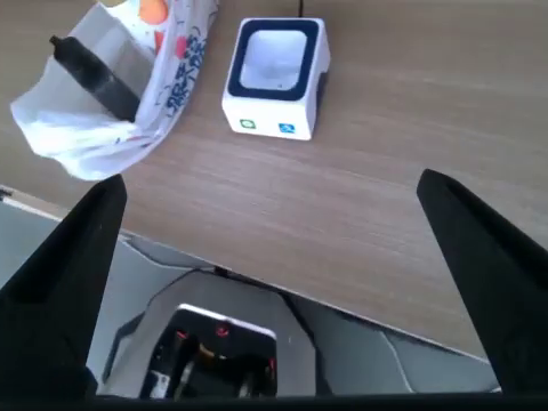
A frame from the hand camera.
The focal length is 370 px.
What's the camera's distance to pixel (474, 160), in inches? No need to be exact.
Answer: 14 in
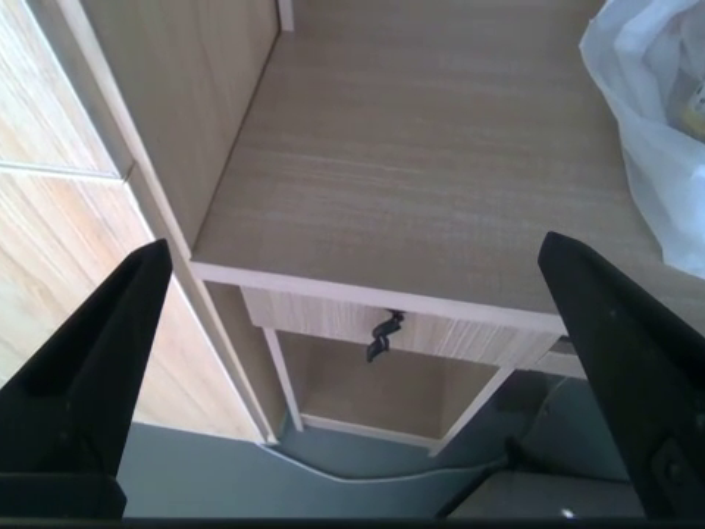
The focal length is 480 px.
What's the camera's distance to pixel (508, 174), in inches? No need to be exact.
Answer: 17 in
